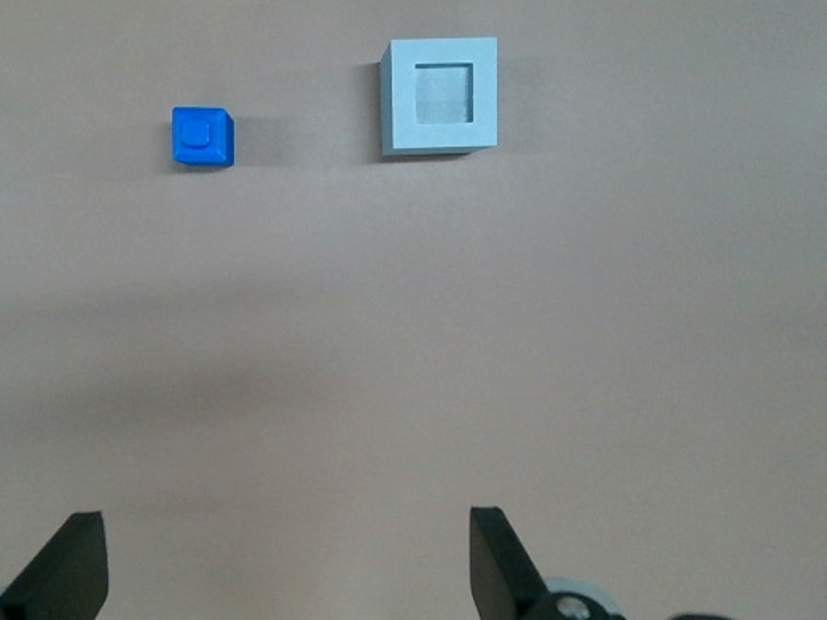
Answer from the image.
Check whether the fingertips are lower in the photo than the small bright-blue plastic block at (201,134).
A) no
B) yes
B
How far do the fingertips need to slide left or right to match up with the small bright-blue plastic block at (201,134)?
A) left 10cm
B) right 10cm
A
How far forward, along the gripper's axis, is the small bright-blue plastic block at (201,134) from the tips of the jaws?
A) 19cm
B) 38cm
B
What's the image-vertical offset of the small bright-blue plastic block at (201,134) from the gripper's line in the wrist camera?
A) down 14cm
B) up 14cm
B
